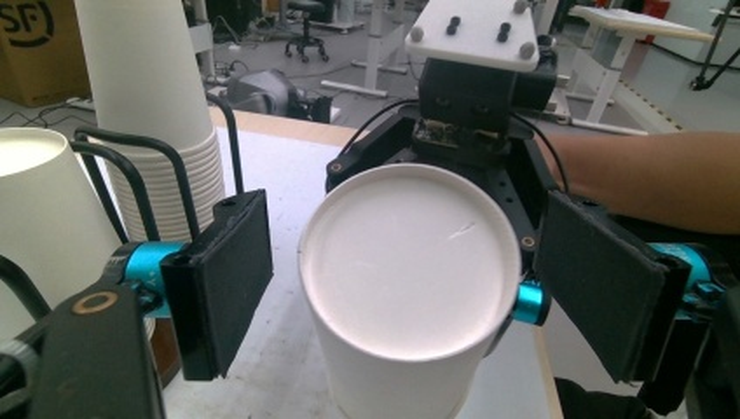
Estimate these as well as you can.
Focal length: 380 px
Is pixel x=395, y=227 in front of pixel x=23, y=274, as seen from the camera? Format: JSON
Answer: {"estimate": true}
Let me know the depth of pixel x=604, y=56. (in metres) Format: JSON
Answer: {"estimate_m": 2.72}
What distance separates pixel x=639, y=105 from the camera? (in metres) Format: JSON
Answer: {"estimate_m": 3.00}
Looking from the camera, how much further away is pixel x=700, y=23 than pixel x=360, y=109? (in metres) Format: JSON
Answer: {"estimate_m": 1.10}
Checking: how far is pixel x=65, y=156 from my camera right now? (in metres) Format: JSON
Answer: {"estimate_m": 0.17}
